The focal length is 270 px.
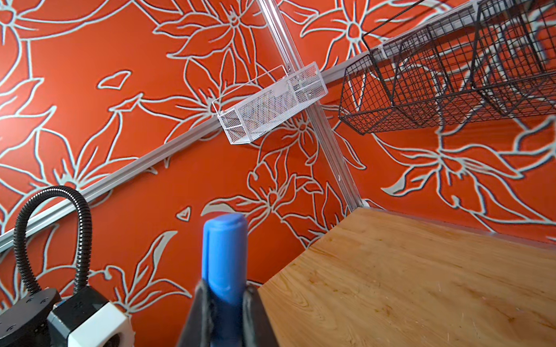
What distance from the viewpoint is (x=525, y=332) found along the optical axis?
0.452m

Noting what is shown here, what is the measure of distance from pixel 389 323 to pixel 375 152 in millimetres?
395

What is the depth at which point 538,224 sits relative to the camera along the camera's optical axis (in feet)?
1.888

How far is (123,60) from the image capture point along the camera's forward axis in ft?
1.966

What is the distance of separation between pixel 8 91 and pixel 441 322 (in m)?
0.934

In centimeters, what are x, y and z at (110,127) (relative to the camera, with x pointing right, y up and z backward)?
(-41.6, 10.6, -59.4)

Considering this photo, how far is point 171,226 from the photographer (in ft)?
2.225

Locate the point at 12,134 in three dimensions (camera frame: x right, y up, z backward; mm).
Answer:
(-595, 79, -495)

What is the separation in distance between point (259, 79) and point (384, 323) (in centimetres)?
61.2

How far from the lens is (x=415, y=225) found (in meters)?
0.730

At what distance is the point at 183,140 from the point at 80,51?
0.321 meters

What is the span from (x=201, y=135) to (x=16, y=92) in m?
0.433

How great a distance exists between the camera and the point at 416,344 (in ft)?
1.594

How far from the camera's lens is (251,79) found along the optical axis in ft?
2.543

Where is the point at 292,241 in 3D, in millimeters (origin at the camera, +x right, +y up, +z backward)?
(34, -190, -860)

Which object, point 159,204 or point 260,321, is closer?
point 260,321

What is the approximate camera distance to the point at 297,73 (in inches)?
26.06

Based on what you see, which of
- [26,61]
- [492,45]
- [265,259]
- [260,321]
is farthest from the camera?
[265,259]

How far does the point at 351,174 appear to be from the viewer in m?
0.906

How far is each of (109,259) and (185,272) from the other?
7.58 inches

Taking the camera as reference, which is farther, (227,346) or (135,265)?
(135,265)

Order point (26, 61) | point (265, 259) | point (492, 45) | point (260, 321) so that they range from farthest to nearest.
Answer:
point (265, 259)
point (26, 61)
point (492, 45)
point (260, 321)

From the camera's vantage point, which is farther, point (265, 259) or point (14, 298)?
point (265, 259)
